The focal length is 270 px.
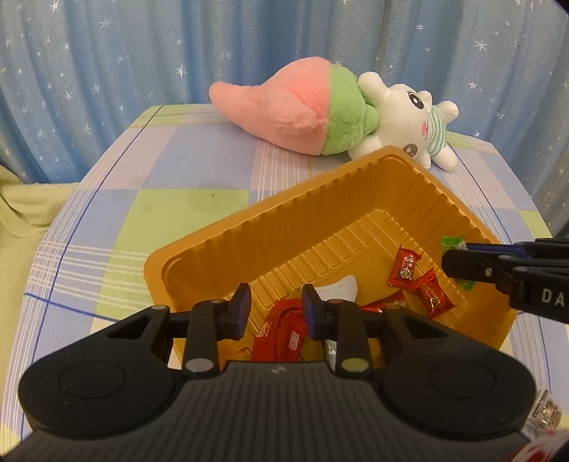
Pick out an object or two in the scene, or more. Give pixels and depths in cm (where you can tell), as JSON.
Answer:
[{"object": "green candy", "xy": [452, 242], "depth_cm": 15.6}, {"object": "loose wrapper", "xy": [544, 414]}, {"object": "white paper slip", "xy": [338, 290], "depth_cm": 21.7}, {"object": "white bunny", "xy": [320, 110]}, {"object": "red snack packet", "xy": [281, 331], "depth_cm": 18.2}, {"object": "orange plastic tray", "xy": [249, 220], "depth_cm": 20.0}]

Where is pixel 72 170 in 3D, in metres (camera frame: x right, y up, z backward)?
(-0.733, 0.198, -0.722)

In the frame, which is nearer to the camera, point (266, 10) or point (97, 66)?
point (266, 10)

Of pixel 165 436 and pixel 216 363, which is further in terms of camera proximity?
pixel 216 363

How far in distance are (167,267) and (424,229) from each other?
0.816 feet

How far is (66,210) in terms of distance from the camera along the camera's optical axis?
289 millimetres

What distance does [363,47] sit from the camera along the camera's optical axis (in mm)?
382

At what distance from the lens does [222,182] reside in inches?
12.96

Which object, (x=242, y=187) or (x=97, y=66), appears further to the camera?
(x=97, y=66)

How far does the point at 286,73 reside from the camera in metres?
0.303

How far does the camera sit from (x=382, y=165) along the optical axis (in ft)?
0.850

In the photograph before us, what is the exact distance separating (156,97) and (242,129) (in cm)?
28.5

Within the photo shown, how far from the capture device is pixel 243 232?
0.203 metres

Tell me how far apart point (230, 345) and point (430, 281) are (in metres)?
0.191

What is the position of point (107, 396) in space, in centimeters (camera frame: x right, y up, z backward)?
(-3.9, -3.9, -4.1)

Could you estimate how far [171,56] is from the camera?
442 millimetres

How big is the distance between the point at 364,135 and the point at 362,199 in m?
0.106

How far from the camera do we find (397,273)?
230 mm
